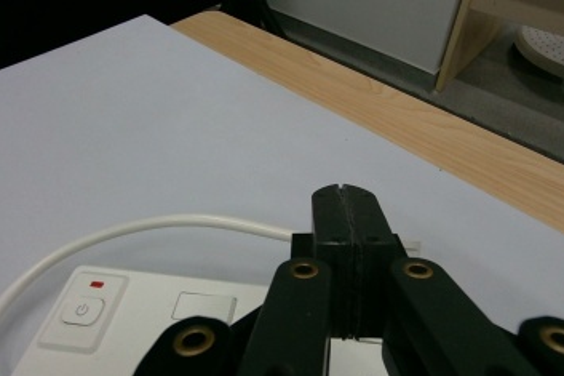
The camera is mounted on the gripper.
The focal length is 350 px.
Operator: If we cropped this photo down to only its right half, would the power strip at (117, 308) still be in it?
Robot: No.
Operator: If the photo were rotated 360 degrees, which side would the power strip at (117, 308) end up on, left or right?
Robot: Left.
